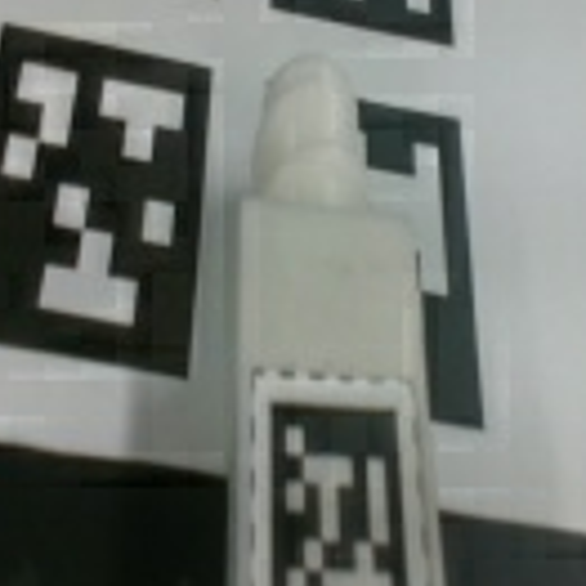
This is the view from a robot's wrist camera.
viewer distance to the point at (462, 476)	14 centimetres
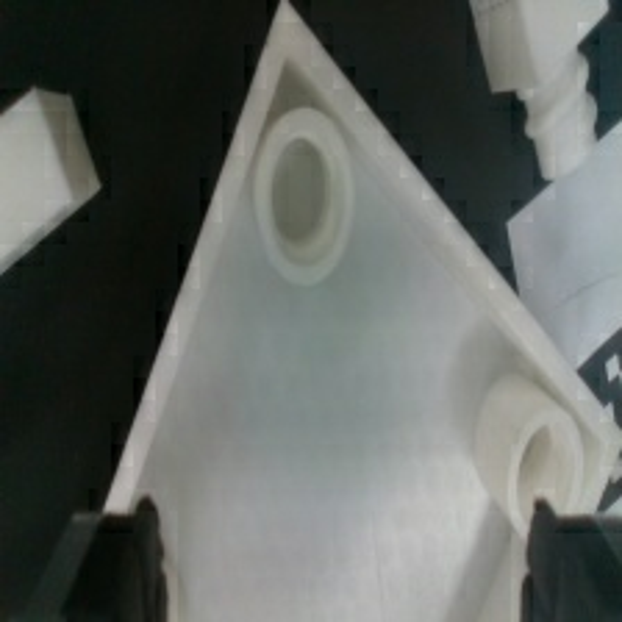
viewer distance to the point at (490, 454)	19 centimetres
